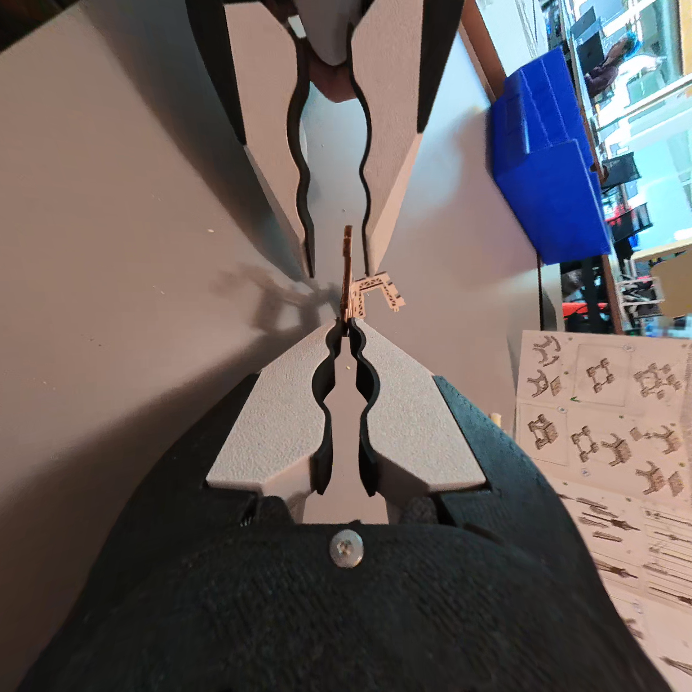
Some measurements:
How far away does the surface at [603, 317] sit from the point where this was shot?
about 1.686 metres
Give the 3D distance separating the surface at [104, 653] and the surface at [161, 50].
about 0.204 metres
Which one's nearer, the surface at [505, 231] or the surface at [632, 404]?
the surface at [632, 404]
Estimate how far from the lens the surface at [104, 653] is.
about 0.039 metres
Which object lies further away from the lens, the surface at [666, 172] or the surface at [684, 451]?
the surface at [666, 172]
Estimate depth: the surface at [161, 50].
about 0.131 metres
